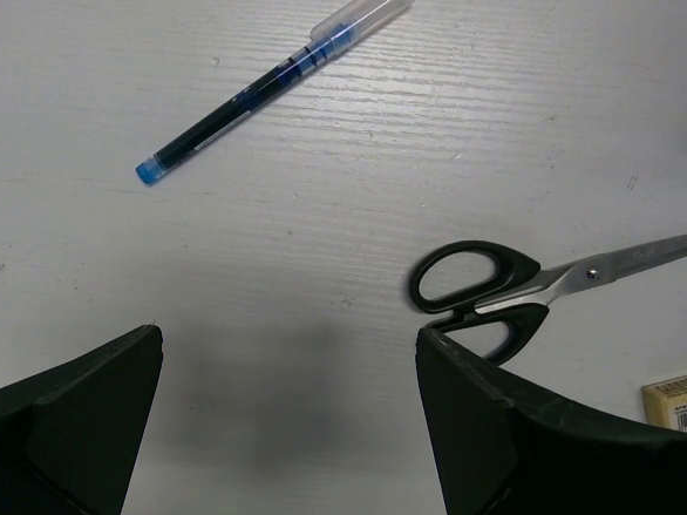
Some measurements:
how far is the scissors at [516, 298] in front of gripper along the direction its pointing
~5.2 cm

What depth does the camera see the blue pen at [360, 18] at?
~19.7 cm

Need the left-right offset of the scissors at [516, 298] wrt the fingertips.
right by 10.6 cm

